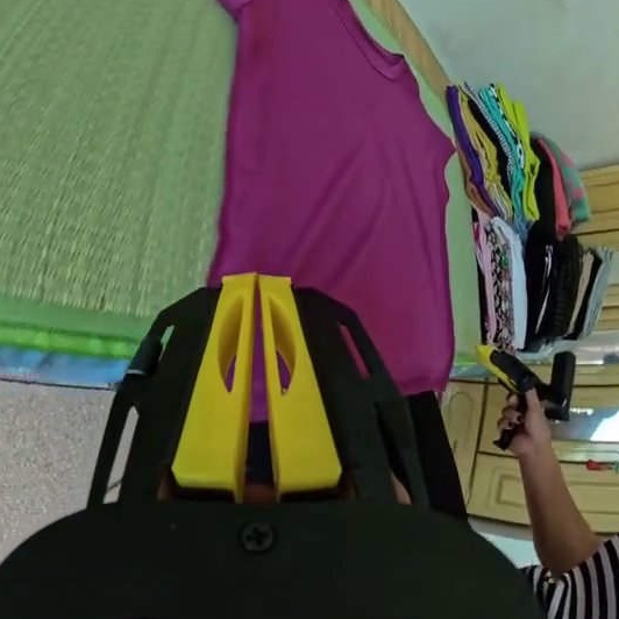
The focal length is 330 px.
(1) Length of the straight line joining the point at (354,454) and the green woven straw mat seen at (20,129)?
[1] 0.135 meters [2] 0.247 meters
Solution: [2] 0.247 meters
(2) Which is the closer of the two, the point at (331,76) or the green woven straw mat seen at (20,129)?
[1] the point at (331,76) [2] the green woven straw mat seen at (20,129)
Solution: [2] the green woven straw mat seen at (20,129)
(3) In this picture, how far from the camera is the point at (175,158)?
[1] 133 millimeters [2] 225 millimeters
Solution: [2] 225 millimeters
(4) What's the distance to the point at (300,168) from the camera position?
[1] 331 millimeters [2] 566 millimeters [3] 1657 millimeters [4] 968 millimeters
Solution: [1] 331 millimeters
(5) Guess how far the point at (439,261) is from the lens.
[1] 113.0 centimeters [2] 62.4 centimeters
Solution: [2] 62.4 centimeters
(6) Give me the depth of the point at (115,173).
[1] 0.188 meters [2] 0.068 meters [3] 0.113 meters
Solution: [1] 0.188 meters
